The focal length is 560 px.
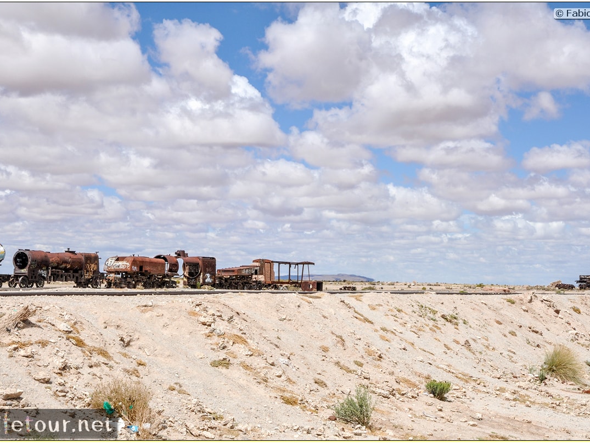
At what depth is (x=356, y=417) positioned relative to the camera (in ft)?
59.3

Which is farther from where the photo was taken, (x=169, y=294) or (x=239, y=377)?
(x=169, y=294)

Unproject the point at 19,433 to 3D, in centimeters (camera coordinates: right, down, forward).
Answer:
(-632, 486, 1305)

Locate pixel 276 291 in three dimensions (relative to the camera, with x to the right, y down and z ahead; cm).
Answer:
(-146, 566, 4565)

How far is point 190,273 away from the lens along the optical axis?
55855 mm

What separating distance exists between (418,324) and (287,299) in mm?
9661

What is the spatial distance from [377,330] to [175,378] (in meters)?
15.4

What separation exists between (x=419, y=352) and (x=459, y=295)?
17.7m

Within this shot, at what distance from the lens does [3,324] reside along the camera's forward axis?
16.9 m

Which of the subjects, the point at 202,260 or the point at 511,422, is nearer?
the point at 511,422

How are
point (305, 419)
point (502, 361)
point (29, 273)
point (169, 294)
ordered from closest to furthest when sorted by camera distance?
point (305, 419)
point (169, 294)
point (502, 361)
point (29, 273)

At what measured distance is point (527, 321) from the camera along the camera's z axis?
44641mm

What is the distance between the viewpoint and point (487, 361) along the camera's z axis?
106 feet

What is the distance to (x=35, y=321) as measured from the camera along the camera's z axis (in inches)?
703

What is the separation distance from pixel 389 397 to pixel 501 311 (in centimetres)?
2606

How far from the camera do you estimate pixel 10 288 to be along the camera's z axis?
130ft

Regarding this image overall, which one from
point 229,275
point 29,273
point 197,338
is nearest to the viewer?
point 197,338

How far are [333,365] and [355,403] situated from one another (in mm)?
5462

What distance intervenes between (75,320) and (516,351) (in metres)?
29.0

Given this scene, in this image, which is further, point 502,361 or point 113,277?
point 113,277

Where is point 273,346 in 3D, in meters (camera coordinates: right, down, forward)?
(-0.91, 5.20, 23.36)

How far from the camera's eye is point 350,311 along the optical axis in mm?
32330

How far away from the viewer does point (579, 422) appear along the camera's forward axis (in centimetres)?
2194
